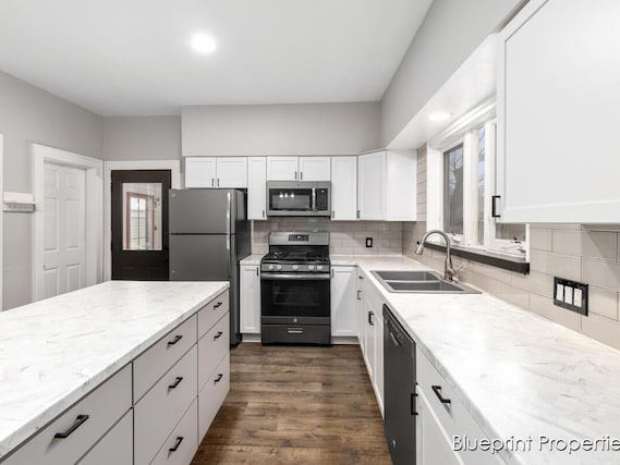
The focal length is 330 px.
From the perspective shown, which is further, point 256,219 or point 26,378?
point 256,219

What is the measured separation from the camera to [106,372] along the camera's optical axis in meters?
0.94

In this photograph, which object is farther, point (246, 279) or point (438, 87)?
point (246, 279)

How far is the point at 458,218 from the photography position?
2714 mm

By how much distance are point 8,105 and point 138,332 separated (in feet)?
10.1

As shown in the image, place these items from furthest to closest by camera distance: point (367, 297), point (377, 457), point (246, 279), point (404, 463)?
point (246, 279) → point (367, 297) → point (377, 457) → point (404, 463)

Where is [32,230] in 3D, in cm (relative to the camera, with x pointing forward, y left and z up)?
(315, 275, 2)

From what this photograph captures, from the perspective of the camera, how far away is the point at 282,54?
2.64 meters

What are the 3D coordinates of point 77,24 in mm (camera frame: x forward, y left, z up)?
(2175, 1581, 1416)

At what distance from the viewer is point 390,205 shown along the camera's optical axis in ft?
11.3

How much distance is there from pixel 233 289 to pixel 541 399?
2.92m

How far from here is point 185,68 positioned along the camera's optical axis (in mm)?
2828

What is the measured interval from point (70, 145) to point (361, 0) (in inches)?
135

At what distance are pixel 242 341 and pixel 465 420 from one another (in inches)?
118

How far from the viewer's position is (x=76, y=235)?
149 inches

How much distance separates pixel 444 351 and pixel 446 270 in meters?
1.35

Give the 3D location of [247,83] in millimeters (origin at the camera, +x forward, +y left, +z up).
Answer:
(3165, 604, 1442)

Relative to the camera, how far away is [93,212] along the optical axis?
3951mm

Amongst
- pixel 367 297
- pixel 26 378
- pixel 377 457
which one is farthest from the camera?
pixel 367 297

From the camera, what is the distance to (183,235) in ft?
11.0

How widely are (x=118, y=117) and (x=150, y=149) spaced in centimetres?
60

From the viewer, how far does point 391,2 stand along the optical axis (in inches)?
80.0

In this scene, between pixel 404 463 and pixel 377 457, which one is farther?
pixel 377 457
